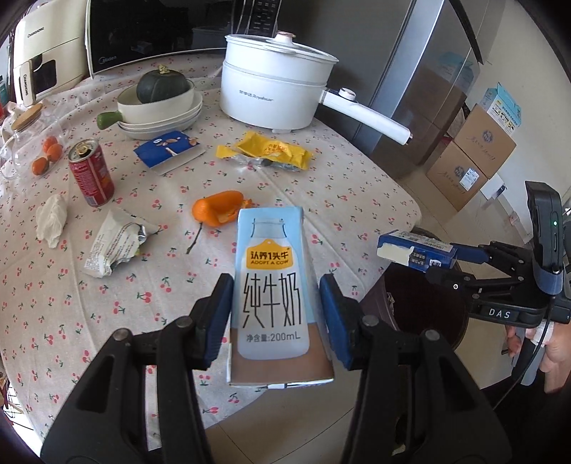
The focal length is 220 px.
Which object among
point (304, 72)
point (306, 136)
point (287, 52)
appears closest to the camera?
point (287, 52)

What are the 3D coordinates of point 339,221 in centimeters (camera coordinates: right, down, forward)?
(9.0, -0.5, 30.2)

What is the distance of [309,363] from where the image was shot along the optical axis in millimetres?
80

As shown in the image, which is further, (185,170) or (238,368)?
(185,170)

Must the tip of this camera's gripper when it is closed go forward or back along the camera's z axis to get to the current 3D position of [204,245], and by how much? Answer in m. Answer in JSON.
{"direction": "forward", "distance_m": 0.110}

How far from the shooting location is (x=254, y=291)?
105 mm

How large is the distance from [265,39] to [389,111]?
0.345 m

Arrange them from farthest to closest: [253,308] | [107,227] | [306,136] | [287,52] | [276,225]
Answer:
[306,136] > [287,52] > [107,227] > [276,225] > [253,308]

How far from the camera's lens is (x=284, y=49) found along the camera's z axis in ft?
0.888

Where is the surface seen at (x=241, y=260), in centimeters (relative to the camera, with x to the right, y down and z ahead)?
(-1.9, 2.0, 11.8)

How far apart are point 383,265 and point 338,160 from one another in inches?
8.97

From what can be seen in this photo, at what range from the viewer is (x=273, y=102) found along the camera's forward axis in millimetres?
356

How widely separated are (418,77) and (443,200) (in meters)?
0.966

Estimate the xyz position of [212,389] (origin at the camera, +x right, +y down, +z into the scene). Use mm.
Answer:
(-59, 152, 154)

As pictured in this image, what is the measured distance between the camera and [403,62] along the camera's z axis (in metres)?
0.343

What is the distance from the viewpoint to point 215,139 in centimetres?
36.6

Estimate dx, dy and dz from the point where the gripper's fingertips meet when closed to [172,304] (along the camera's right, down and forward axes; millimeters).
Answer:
(-106, 47, 66)

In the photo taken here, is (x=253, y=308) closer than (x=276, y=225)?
Yes

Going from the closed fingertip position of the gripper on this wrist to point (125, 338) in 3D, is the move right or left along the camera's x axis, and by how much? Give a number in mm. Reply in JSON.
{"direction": "left", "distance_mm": 56}

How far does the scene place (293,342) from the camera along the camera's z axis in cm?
8.7

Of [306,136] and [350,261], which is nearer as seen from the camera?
[350,261]

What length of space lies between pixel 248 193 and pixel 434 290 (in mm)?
453

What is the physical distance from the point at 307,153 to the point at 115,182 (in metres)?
0.318

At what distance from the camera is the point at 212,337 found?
0.075 m

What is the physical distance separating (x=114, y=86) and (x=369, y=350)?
0.610m

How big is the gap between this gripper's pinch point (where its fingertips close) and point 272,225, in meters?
0.034

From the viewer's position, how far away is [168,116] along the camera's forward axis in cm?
30.7
